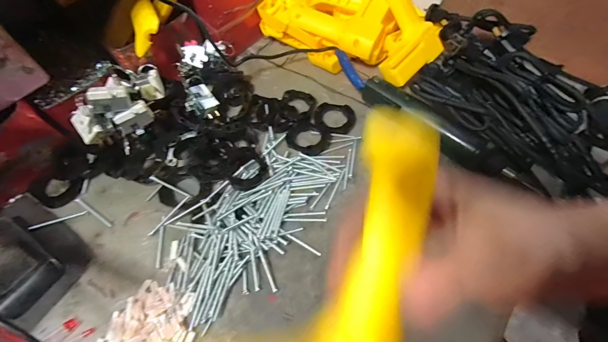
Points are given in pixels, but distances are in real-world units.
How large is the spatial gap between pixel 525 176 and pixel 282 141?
0.304 m

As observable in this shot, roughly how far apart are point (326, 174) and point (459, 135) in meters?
0.176

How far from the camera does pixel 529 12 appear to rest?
1.411ft

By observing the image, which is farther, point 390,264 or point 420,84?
point 420,84

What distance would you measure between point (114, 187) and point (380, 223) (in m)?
0.358

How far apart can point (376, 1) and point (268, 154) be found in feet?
0.919

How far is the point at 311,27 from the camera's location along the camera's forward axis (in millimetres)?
432

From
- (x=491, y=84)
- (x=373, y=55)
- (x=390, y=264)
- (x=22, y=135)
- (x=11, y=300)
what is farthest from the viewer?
(x=373, y=55)

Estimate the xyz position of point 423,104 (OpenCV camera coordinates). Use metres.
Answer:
(0.159, -0.088, 0.365)

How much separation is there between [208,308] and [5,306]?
0.196 meters

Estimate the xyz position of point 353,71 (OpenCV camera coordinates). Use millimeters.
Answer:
(73, -148, 407)

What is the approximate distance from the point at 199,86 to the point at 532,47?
0.537 m

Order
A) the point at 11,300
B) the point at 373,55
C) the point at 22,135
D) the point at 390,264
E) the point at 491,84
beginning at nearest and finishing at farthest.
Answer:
the point at 390,264 < the point at 11,300 < the point at 22,135 < the point at 491,84 < the point at 373,55

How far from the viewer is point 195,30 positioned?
0.417 meters

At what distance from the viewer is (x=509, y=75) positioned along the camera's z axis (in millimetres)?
363

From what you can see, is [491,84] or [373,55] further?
[373,55]

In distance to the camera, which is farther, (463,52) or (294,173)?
(463,52)

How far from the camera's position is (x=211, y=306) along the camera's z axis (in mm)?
278

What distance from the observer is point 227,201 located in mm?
322

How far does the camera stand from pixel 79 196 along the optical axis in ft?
1.125

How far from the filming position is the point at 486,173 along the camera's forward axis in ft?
1.119

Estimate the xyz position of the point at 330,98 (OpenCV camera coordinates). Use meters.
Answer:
(0.042, -0.113, 0.430)

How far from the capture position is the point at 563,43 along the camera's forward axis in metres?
0.431
